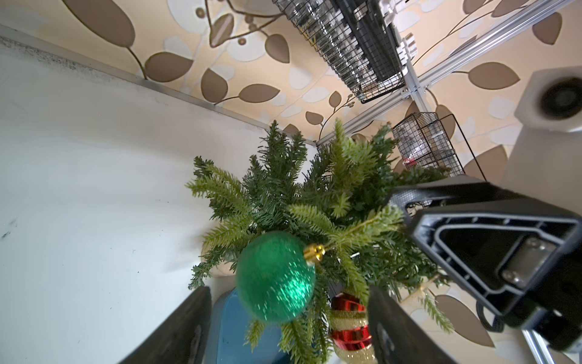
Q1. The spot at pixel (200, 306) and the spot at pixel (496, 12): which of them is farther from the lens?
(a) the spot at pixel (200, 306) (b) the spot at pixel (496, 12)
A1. b

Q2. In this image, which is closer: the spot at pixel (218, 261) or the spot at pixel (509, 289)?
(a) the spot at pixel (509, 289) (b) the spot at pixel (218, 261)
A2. a

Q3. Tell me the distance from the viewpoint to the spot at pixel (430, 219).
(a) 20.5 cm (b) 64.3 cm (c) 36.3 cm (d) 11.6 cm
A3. d

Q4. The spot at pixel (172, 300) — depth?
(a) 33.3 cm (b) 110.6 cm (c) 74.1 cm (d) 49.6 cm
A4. a

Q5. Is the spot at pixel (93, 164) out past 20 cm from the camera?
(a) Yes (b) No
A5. a

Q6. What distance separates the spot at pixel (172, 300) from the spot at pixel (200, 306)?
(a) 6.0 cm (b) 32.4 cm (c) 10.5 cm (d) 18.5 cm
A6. b

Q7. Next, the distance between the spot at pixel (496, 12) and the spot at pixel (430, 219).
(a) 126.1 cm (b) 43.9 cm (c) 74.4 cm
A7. c

